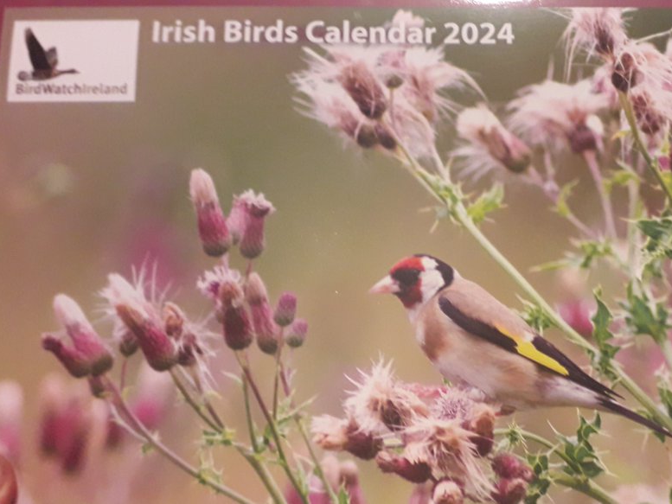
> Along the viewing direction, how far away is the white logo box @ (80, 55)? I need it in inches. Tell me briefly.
In this image, the depth of the white logo box @ (80, 55) is roughly 12.6 inches.
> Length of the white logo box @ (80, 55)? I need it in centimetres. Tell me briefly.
The overall length of the white logo box @ (80, 55) works out to 4.1 centimetres.
